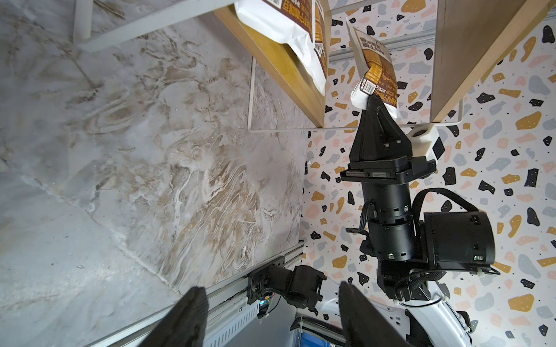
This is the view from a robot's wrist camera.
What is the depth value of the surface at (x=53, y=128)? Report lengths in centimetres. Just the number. 18
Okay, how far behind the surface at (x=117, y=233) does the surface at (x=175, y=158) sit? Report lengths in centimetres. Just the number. 6
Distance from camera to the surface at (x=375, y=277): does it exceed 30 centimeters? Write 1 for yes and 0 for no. 1
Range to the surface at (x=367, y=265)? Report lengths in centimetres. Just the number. 74
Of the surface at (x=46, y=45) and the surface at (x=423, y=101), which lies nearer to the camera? surface at (x=46, y=45)
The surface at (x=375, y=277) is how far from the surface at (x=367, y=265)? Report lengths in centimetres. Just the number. 4
